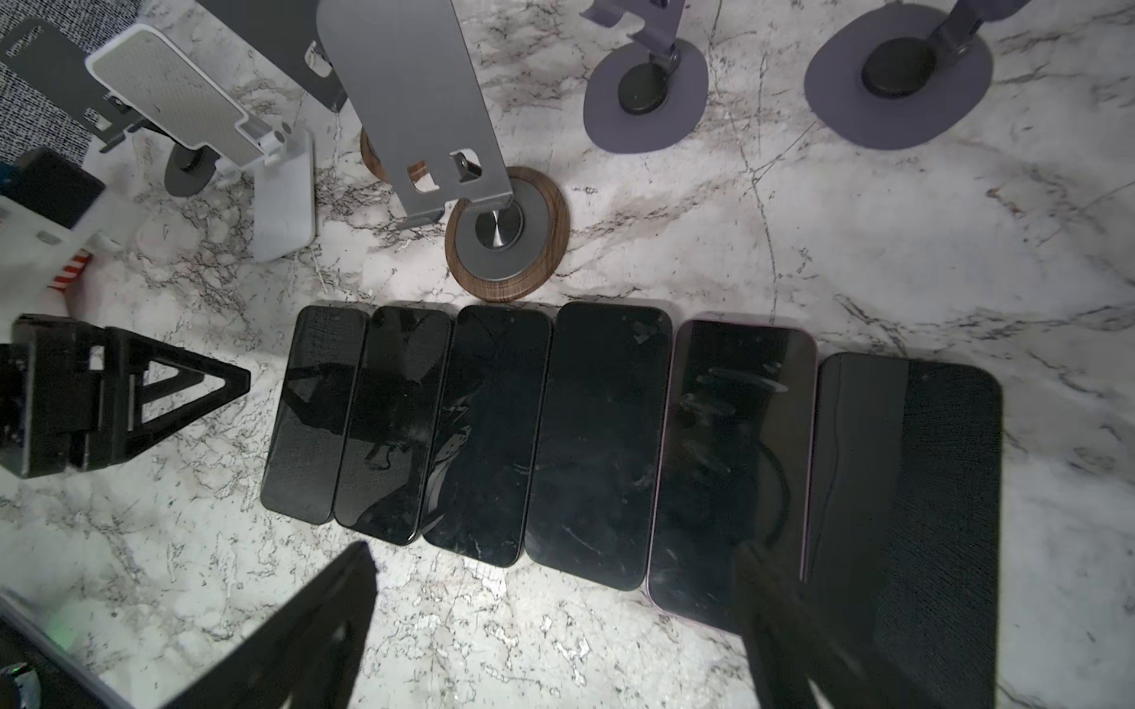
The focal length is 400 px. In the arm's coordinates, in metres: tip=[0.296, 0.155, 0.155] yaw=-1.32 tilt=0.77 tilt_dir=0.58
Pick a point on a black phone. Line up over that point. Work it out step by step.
Black phone: at (609, 363)
Spot straight below the gripper: (620, 497)
Error right in the image ≈ -0.003 m
Error up in the image ≈ 0.070 m
Image right, in the arm's axes = (cos(yaw), sin(yaw)) = (cos(-1.32), sin(-1.32)) = (0.248, -0.969)
Image up, in the arm's axes = (-sin(yaw), cos(yaw)) = (0.969, 0.248)
Move = error right × image right + error up × image up = -0.003 × (0.248, -0.969) + 0.070 × (0.969, 0.248) = (0.067, 0.020) m
Goal = tip + move = (0.296, 0.155) + (0.067, 0.020) = (0.363, 0.175) m
Length of the move = √(0.067² + 0.020²) = 0.070 m
Lined up before the move (within 0.02 m)? 0.070 ≥ 0.02, so no
